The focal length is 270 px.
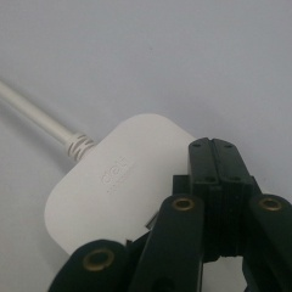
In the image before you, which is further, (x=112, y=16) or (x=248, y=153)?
(x=112, y=16)

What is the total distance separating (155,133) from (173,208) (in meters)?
0.054

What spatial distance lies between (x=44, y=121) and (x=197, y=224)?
103 mm

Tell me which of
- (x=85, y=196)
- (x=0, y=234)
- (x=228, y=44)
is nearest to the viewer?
(x=85, y=196)

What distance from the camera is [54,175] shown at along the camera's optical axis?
14.7 centimetres

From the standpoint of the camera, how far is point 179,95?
0.167 meters

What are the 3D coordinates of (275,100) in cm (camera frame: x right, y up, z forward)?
(8.4, 3.0, 16.2)

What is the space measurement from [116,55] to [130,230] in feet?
0.409

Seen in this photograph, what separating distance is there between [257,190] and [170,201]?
28mm

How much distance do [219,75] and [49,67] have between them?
11.1cm

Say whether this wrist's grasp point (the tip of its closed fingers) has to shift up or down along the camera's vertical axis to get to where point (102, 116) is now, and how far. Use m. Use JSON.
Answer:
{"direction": "up", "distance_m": 0.024}

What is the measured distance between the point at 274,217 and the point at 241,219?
12mm

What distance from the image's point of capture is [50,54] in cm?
18.5

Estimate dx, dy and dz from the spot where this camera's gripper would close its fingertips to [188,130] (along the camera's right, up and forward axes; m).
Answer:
(0.002, 0.015, 0.045)

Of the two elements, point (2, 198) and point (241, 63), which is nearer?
point (2, 198)

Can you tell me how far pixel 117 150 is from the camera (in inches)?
4.57

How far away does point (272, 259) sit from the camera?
0.178ft

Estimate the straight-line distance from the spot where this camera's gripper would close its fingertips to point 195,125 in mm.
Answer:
50

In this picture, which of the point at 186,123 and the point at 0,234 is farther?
the point at 186,123

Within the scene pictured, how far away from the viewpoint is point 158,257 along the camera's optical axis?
2.11 inches

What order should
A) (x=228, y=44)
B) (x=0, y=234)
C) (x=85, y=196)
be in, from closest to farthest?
1. (x=85, y=196)
2. (x=0, y=234)
3. (x=228, y=44)

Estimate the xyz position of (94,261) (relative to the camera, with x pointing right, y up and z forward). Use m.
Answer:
(-0.011, -0.025, 0.058)

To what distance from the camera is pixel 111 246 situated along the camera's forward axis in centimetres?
6.2

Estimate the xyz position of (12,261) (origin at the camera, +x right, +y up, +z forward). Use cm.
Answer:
(-6.0, -5.3, 13.0)

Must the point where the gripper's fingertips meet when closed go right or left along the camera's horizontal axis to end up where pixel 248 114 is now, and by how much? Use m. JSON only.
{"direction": "right", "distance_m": 0.041}

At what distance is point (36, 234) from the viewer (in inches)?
5.28

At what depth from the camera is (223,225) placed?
0.243 feet
